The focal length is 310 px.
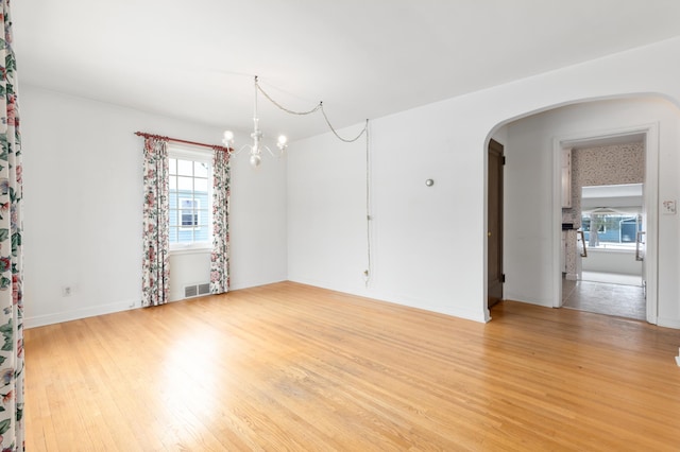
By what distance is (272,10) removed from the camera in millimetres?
2314

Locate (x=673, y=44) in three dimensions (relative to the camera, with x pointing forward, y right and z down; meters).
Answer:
(2.68, 2.89, -1.58)

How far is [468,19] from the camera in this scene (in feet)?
8.03

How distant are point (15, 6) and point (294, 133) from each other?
12.4ft

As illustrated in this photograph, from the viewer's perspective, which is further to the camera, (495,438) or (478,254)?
(478,254)

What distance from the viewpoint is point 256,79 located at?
3438 millimetres

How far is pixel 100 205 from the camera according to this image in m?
4.17

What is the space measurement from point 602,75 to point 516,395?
307 cm

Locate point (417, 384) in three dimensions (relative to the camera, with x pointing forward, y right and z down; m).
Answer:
(2.42, 0.60, 1.24)

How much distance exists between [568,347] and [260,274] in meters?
4.80

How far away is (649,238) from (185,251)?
6290 mm

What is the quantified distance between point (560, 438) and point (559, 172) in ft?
12.2

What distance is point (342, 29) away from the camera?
8.38ft

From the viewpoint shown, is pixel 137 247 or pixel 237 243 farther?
pixel 237 243

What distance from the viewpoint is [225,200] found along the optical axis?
5.32m

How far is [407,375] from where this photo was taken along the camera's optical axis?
2572 mm

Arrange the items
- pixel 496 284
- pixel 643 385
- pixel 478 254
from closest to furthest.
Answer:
pixel 643 385
pixel 478 254
pixel 496 284

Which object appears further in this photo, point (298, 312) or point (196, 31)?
point (298, 312)

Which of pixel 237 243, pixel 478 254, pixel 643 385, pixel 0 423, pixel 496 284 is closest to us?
pixel 0 423

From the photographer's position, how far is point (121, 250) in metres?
4.36

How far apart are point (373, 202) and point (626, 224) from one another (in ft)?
26.1

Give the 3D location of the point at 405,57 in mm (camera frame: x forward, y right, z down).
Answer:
(3029, 639, -1648)

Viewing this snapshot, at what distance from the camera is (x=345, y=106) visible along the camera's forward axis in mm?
4332
